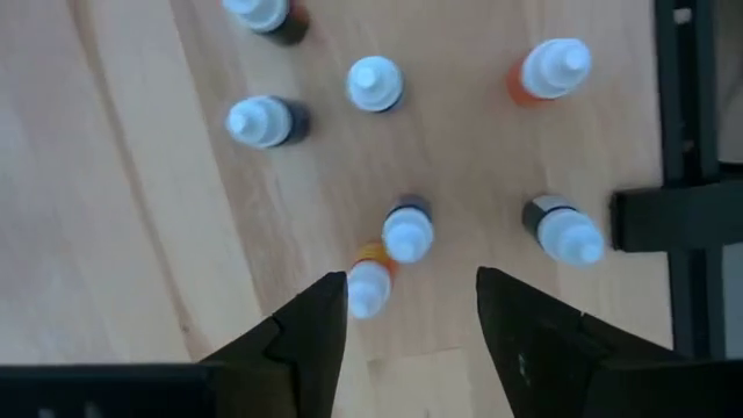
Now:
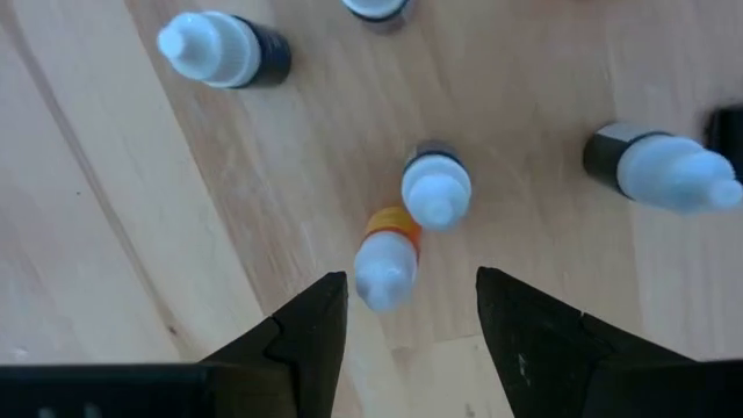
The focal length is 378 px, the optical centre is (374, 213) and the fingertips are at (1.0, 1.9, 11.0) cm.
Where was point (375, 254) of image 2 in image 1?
[360, 278]
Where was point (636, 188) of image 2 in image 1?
[547, 244]
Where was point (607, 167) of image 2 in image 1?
[534, 227]
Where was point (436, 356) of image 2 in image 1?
[403, 369]
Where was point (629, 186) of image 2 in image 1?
[544, 242]
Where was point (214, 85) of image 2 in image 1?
[256, 146]
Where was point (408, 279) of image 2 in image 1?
[381, 297]
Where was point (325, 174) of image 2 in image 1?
[326, 212]
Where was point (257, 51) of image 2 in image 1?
[289, 123]
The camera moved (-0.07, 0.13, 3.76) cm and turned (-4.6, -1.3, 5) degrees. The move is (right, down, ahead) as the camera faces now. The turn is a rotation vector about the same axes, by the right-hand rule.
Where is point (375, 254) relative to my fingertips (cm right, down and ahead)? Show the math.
Same point in image 1: (360, 278)
Lens distortion: small
Corrected for the turn = (360, 278) rotated by (4.6, 1.3, -5) degrees = (373, 248)
Parallax in y = 248 − 254 = -6 px, too small to triangulate
Depth ≈ 10.2 cm
Right of the camera = (x − centre x) × depth ÷ focal length = (375 − 374) × 10.2 ÷ 378 = 0.0 cm
Down from the camera = (y − centre y) × depth ÷ focal length = (254 − 213) × 10.2 ÷ 378 = 1.1 cm
Offset = (right, down, depth) − fingertips = (0.0, 1.1, 10.2) − (1.0, 1.9, 11.0) = (-1.0, -0.8, -0.8) cm
Is that point where the fingertips would close? yes
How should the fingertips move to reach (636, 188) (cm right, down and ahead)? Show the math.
Same point in image 1: (547, 244)
Lens distortion: small
Corrected for the turn = (547, 244) rotated by (4.6, 1.3, -5) degrees = (558, 198)
Parallax in x = 558 − 636 = -78 px
Pixels from centre = 558 − 374 = 184 px
Depth = (focal length × move right − pixels from centre × move ahead) ÷ parallax = (378 × (-0.07) − 184 × 3.76) ÷ (-78) = (-26.46 − 691.84) ÷ (-78) = -718.3 ÷ (-78) = 9.2 cm
Right of the camera = (x − centre x) × depth ÷ focal length = (636 − 374) × 9.2 ÷ 378 = 6.4 cm
Down from the camera = (y − centre y) × depth ÷ focal length = (188 − 213) × 9.2 ÷ 378 = -0.6 cm
Offset = (right, down, depth) − fingertips = (6.4, -0.6, 9.2) − (1.0, 1.9, 11.0) = (5.4, -2.5, -1.8) cm
Is that point where the fingertips would close? no
